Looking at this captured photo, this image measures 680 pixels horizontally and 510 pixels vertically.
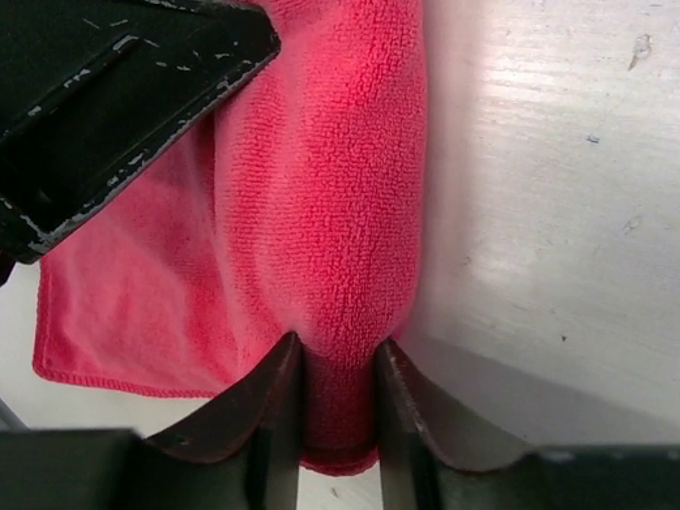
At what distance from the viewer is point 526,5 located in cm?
12.7

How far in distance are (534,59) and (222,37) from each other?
0.078 metres

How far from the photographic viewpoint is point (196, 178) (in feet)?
0.593

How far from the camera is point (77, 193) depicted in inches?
5.19

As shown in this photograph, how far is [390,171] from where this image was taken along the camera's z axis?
132 millimetres

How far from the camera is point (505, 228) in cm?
13.5

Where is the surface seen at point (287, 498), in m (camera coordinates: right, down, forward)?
(-0.011, 0.049, 0.101)

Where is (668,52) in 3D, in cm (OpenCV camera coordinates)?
(7.0, -4.3, 11.0)

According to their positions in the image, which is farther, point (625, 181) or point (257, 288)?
point (257, 288)

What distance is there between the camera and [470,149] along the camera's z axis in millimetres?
139

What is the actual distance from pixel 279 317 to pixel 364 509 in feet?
0.263

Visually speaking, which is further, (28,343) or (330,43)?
(28,343)

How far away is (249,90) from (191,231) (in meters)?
0.064

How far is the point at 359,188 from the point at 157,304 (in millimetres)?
117

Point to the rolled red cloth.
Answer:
[334, 185]

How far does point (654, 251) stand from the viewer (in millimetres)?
115

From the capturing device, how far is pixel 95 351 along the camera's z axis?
0.237 meters
